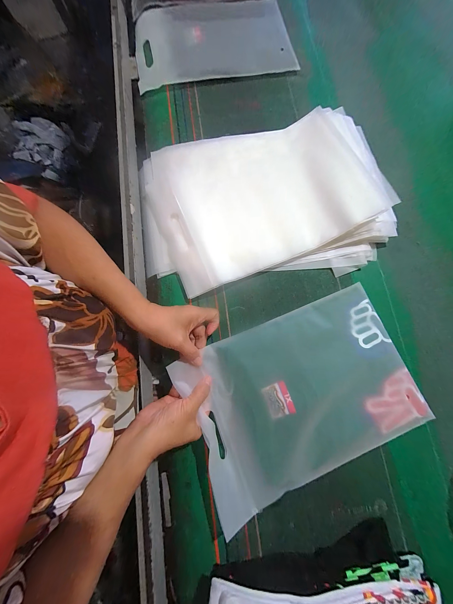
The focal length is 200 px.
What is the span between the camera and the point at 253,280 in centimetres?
37.6

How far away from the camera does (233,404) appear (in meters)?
0.314

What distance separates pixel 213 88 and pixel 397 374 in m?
0.692

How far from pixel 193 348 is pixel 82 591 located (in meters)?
0.252

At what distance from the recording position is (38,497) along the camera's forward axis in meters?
0.177

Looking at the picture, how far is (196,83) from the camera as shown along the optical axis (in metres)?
0.454

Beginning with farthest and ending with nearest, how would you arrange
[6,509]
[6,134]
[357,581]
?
[6,134]
[357,581]
[6,509]

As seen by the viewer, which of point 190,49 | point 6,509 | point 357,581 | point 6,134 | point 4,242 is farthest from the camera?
point 6,134

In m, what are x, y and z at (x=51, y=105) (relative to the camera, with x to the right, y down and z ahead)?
(-1.223, -1.371, 1.405)

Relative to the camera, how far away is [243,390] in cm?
32.1

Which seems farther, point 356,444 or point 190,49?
point 190,49

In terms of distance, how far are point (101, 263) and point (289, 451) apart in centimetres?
38.6

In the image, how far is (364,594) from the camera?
24.2cm

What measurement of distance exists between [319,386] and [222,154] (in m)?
0.461

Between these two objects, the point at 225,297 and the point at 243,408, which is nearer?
the point at 243,408

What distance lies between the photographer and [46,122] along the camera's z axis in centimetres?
132.1

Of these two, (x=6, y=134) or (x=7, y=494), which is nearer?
(x=7, y=494)

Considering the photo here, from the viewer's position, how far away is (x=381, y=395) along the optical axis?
32.8 cm

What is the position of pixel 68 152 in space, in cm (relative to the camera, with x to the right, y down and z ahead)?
(-105.7, -100.4, 135.1)

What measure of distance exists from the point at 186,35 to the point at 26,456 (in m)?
0.842

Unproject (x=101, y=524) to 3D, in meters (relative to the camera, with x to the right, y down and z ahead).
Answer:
(-0.134, 0.239, 0.216)

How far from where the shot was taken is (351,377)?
330 mm

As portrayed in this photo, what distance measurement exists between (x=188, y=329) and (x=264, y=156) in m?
0.374
